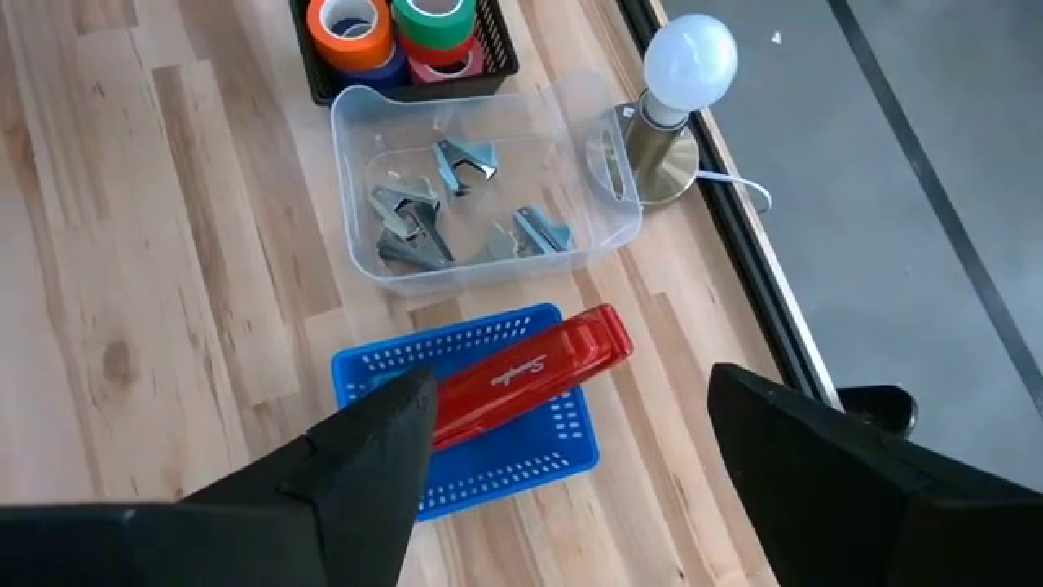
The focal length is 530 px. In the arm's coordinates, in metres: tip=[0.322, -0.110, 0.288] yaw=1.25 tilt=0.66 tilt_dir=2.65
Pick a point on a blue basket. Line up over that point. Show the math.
Blue basket: at (491, 465)
Going straight down, the gripper lands at: (500, 426)
Error right in the picture ≈ -0.001 m
Error up in the picture ≈ -0.026 m
Picture right, in the arm's axes = (cos(yaw), sin(yaw)) = (cos(1.25), sin(1.25)) = (0.315, 0.949)
Picture up, in the arm's axes = (-sin(yaw), cos(yaw)) = (-0.949, 0.315)
Move = error right × picture right + error up × picture up = -0.001 × (0.315, 0.949) + (-0.026) × (-0.949, 0.315) = (0.024, -0.009) m
Target = tip + move = (0.322, -0.110) + (0.024, -0.009) = (0.346, -0.119) m
Distance to move = √(0.024² + (-0.009)²) = 0.026 m
Already lined up (within 0.02 m)? 0.026 ≥ 0.02, so no
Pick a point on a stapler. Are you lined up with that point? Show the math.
Stapler: at (530, 379)
Going straight down, the gripper lands at: (500, 426)
Error right in the picture ≈ 0.014 m
Error up in the picture ≈ 0.025 m
Picture right, in the arm's axes = (cos(yaw), sin(yaw)) = (cos(1.25), sin(1.25)) = (0.315, 0.949)
Picture up, in the arm's axes = (-sin(yaw), cos(yaw)) = (-0.949, 0.315)
Move = error right × picture right + error up × picture up = 0.014 × (0.315, 0.949) + 0.025 × (-0.949, 0.315) = (-0.019, 0.021) m
Target = tip + move = (0.322, -0.110) + (-0.019, 0.021) = (0.303, -0.089) m
Distance to move = √((-0.019)² + 0.021²) = 0.028 m
Lined up (within 0.02 m)? 0.028 ≥ 0.02, so no
